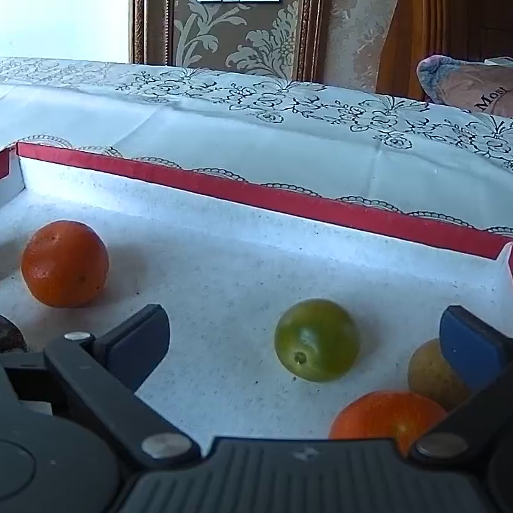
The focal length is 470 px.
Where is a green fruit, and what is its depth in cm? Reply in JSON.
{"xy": [316, 338], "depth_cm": 17.0}
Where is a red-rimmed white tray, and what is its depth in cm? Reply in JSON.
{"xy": [225, 253], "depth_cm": 24.8}
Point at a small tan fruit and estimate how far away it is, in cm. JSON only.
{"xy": [432, 379], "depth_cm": 16.4}
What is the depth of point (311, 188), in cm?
32.9
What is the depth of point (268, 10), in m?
0.91
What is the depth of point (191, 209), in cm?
26.0
